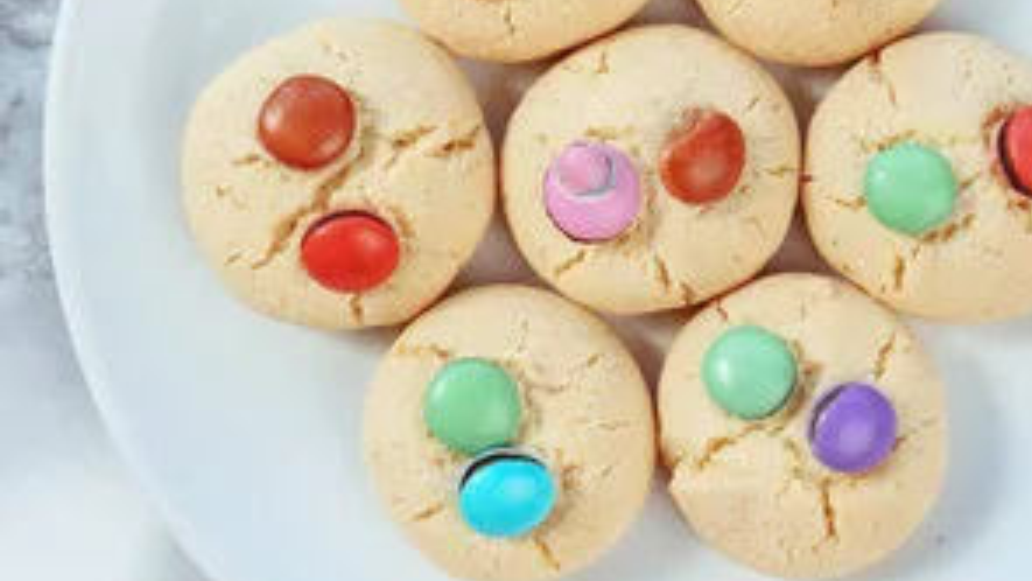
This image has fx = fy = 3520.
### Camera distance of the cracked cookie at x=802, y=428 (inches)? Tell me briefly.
Close to 21.0 inches.

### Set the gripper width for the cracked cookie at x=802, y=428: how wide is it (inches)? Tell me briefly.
Close to 1.8 inches.

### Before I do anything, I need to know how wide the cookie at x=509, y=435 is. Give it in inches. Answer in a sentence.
I'd say 1.8 inches.

